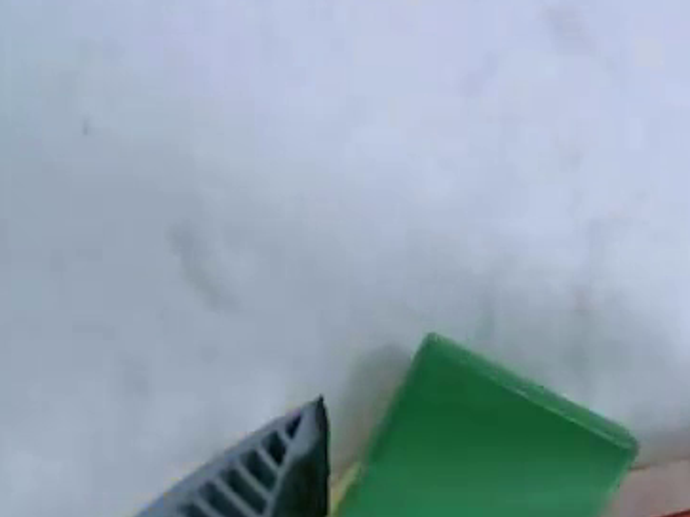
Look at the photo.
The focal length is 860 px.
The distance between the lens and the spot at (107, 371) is 13.5 cm.
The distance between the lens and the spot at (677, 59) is 12.4 cm.
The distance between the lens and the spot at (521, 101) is 12.6 cm.
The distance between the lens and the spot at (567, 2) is 12.3 cm.
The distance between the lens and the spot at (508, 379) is 11.6 cm.
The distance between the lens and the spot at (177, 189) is 12.8 cm.
